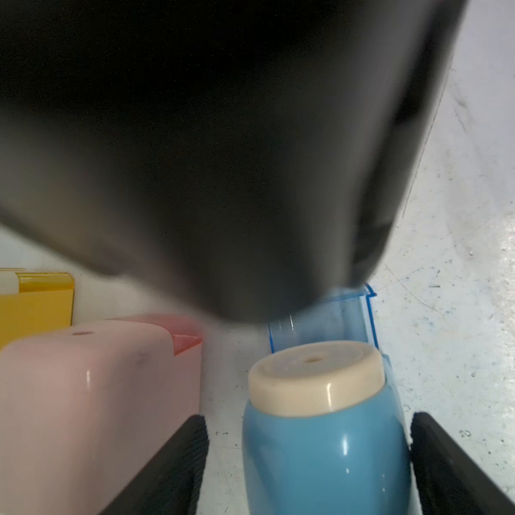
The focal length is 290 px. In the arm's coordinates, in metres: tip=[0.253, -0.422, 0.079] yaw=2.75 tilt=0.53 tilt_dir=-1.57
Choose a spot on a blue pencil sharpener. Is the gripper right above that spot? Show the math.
Blue pencil sharpener: at (324, 446)
Going straight down, the gripper lands at: (316, 358)
Error right in the image: about 0.014 m
Error up in the image: about 0.008 m, after correcting for the viewing angle (in raw pixels, the point is below the landing spot)
Image right, in the arm's axes = (cos(yaw), sin(yaw)) = (cos(2.75), sin(2.75)) = (-0.924, 0.382)
Image up, in the arm's axes = (-sin(yaw), cos(yaw)) = (-0.382, -0.924)
Move = error right * image right + error up * image up = 0.014 * (-0.924, 0.382) + 0.008 * (-0.382, -0.924) = (-0.016, -0.002) m
Target = tip + move = (0.253, -0.422) + (-0.016, -0.002) = (0.237, -0.424) m
Length of the move = sqrt((-0.016)^2 + (-0.002)^2) = 0.016 m
Lined up (within 0.02 m)? 0.016 < 0.02, so yes
